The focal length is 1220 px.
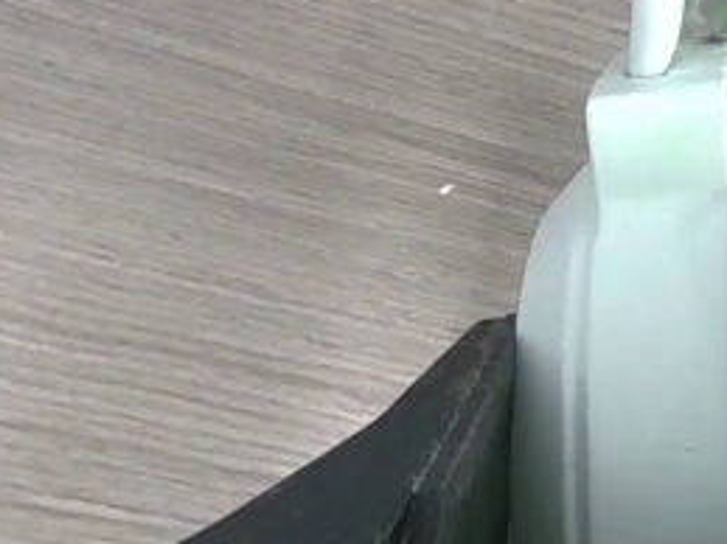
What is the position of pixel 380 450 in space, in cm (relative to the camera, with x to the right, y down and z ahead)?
(0.2, 1.5, 10.4)

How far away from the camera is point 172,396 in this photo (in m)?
0.320

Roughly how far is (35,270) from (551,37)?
13.7cm

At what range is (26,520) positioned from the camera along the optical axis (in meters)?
0.322

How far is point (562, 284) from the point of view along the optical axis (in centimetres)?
12.0

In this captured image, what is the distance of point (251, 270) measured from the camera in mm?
317

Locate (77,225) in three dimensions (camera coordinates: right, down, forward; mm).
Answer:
(-65, -12, 315)

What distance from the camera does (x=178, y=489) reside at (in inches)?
12.67

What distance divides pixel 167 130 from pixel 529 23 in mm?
92

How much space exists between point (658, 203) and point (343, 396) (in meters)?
0.211

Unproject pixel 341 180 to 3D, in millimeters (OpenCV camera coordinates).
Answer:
(-4, -23, 315)

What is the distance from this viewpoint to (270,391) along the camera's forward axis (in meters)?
0.320

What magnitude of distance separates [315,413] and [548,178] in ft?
0.275

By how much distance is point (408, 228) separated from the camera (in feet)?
1.039

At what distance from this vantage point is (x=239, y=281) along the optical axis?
1.041 feet

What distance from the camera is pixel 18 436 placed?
1.048ft
